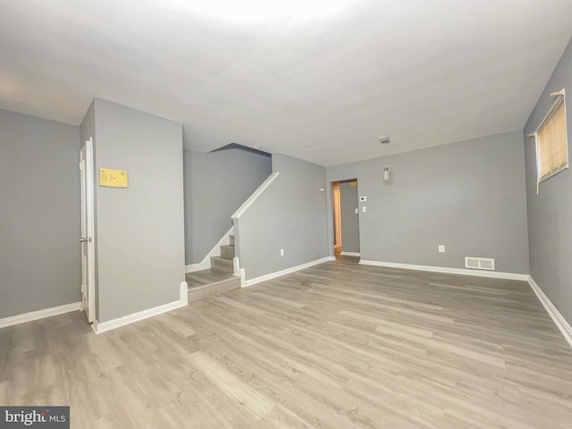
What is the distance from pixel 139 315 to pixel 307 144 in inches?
137

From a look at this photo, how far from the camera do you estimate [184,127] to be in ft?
10.5

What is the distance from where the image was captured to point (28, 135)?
2.73 metres

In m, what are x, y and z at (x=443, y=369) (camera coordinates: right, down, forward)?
(1.13, 1.11, 1.64)

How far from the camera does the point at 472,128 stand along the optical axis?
353 cm

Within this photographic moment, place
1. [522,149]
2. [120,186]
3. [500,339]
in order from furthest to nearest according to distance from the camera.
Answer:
[522,149] → [120,186] → [500,339]

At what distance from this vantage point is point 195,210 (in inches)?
173

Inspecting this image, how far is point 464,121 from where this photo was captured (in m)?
3.27

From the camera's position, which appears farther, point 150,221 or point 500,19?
point 150,221

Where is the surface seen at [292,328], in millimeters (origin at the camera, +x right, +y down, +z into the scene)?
(68, 1158, 2336)

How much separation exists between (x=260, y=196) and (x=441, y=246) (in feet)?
11.6

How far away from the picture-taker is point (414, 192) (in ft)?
15.2

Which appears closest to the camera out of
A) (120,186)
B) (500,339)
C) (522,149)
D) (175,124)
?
(500,339)

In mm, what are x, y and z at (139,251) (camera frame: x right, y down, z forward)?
(-1679, 426, 2643)

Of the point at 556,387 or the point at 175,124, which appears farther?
the point at 175,124

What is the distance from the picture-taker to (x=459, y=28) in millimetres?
1589

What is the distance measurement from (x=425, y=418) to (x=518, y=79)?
302 centimetres

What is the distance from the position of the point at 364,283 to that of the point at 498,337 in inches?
72.9

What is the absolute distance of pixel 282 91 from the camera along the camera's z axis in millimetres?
2346

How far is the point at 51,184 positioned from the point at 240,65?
286 cm

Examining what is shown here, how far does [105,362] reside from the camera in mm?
1843

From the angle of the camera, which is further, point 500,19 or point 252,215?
point 252,215

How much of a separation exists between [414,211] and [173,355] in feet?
15.2
